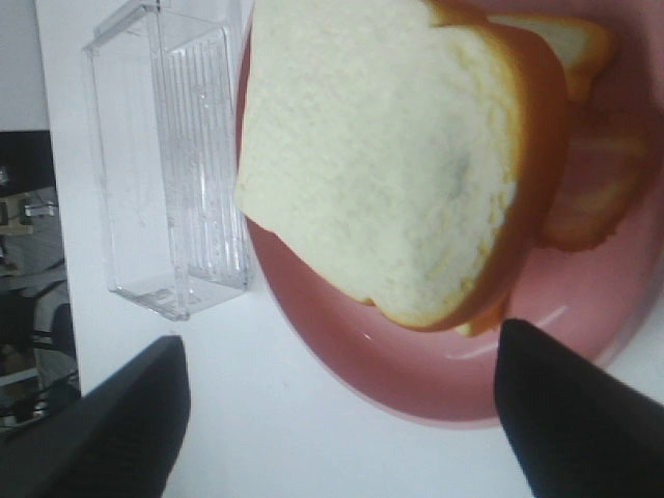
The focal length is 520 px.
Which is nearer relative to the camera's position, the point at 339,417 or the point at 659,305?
the point at 659,305

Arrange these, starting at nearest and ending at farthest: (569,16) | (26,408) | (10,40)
1. (569,16)
2. (10,40)
3. (26,408)

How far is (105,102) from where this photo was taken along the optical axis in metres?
0.402

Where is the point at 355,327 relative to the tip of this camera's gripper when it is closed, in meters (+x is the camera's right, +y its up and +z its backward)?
(0.011, -0.015, -0.127)

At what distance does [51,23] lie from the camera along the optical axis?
0.595 meters

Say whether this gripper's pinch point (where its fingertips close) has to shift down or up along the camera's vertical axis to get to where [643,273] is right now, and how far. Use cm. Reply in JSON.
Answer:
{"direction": "up", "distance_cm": 1.9}

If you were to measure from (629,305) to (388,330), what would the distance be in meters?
0.113

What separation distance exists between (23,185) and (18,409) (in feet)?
10.611

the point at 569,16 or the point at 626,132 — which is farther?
the point at 569,16

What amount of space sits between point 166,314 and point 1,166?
1.189 m

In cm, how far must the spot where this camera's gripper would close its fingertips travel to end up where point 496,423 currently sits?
8.6

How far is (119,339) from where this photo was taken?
1.845 feet

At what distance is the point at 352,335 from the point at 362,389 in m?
0.028

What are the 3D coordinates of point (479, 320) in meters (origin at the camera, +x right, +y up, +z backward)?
(0.053, -0.032, -0.186)

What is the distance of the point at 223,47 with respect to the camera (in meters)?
0.322

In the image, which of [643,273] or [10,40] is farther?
[10,40]

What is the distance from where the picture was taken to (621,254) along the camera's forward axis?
0.155m

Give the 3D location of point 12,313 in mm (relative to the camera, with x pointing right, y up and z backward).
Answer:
(-1567, -413, -2576)

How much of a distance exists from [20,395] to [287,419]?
188.85 inches

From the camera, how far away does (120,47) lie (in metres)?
0.374

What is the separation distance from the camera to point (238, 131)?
0.262 m

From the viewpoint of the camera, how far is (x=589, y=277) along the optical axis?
0.547ft

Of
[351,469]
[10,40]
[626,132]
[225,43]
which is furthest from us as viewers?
[10,40]

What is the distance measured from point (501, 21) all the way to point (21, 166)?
4.553ft

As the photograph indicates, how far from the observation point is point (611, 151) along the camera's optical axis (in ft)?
0.460

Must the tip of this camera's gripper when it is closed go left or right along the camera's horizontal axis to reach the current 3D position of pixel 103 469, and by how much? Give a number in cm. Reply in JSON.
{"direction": "left", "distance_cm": 3.5}

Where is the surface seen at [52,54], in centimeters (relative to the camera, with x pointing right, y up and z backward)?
(-32.6, 20.5, -61.2)
